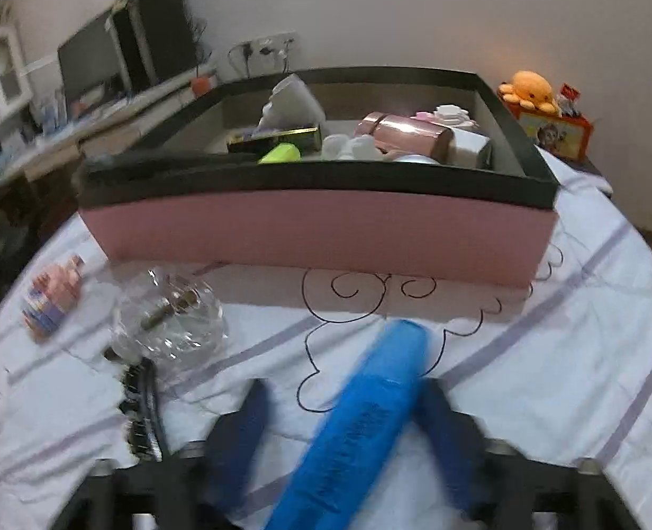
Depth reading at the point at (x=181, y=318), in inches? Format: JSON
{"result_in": 5.1}

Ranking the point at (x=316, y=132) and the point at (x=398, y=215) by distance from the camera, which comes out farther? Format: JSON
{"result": "point at (x=316, y=132)"}

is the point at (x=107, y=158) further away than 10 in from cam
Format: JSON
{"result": false}

